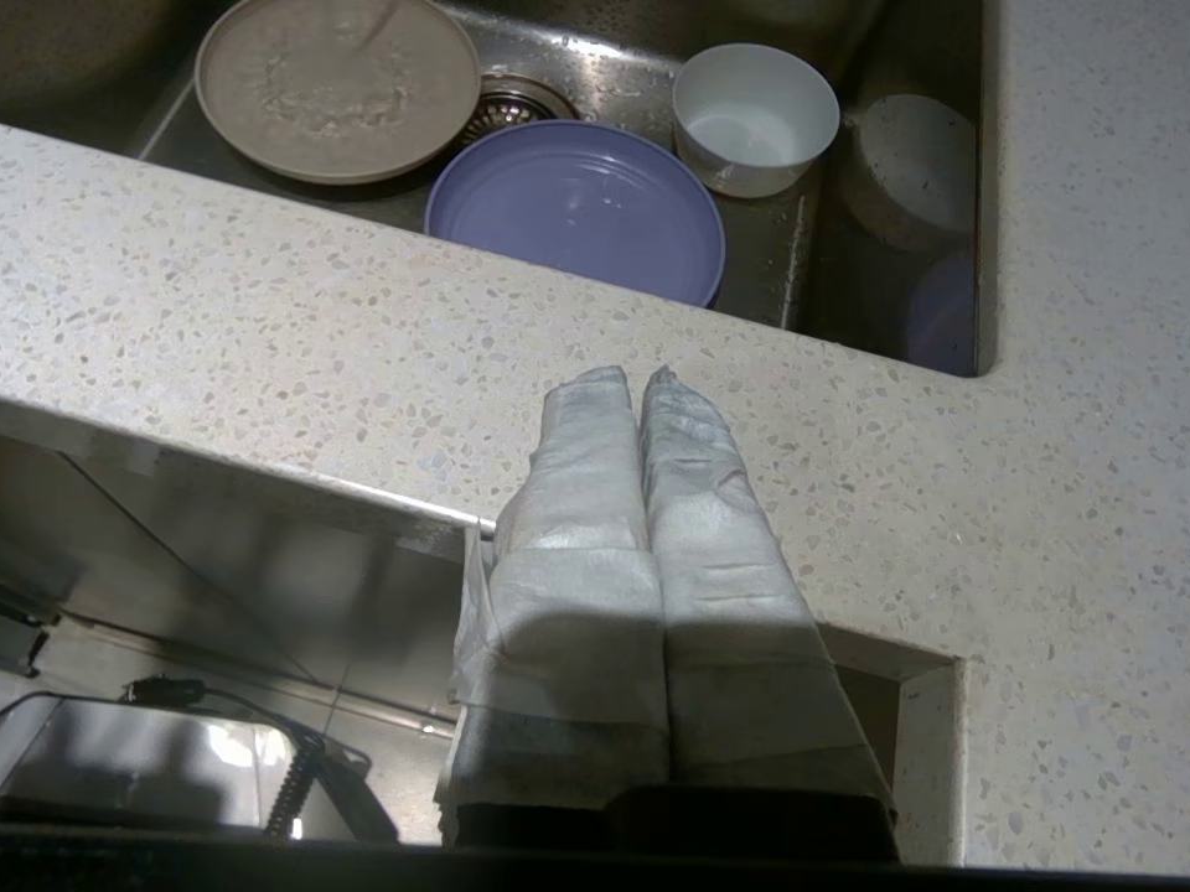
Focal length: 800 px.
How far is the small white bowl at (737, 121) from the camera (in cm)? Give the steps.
Physical size ≈ 11.3 cm
Opposite edges: (674, 121), (839, 121)
Size in the image = 839 - 674 = 165 px
Depth = focal length × physical size / size in the image = 800 × 11.3 / 165 = 54.8 cm
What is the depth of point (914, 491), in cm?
25.2
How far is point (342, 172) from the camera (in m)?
0.53
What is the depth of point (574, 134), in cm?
55.5
